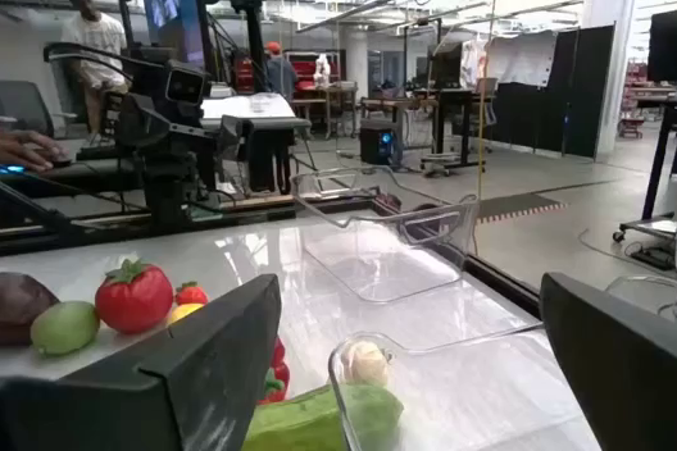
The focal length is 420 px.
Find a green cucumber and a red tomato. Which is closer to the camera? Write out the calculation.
Green cucumber: pixel (296, 424), depth ≈ 26.5 cm
Red tomato: pixel (133, 295), depth ≈ 39.4 cm
Depths: 26.5 < 39.4
Closer to the camera: green cucumber
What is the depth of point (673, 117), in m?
2.550
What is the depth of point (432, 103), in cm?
465.6
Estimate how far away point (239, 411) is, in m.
0.083
